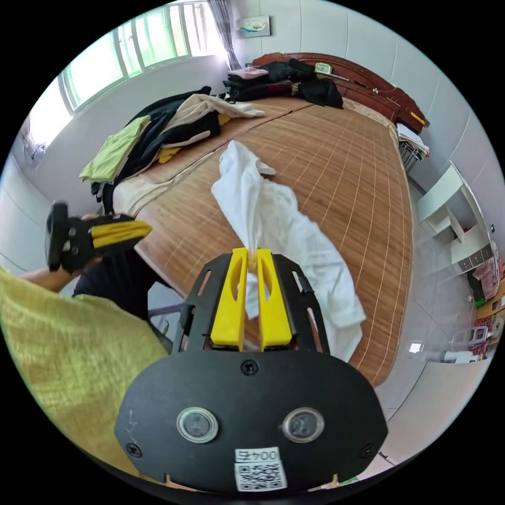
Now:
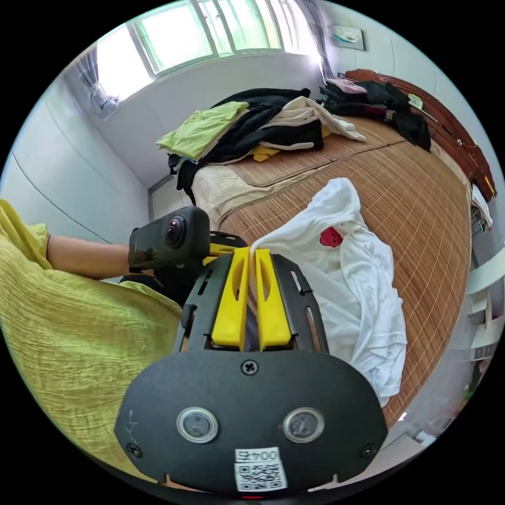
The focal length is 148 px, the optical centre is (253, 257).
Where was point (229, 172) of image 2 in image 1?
[139, 180]
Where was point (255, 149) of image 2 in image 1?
[159, 153]
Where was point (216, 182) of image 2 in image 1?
[128, 192]
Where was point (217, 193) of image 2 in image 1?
[128, 200]
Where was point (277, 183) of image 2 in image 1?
[178, 175]
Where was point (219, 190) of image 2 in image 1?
[129, 197]
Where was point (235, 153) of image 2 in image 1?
[143, 162]
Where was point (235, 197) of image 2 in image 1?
[142, 197]
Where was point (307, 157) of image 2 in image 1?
[206, 144]
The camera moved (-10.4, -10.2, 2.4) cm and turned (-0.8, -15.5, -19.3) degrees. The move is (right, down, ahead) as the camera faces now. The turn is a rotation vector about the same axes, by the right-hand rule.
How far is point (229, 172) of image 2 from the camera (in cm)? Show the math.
Same point in image 1: (139, 180)
Lens distortion: too large to triangulate
Depth by eye ~ 46.9 cm
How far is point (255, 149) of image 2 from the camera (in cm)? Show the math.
Same point in image 1: (159, 153)
Lens distortion: too large to triangulate
Depth by eye ~ 48.2 cm
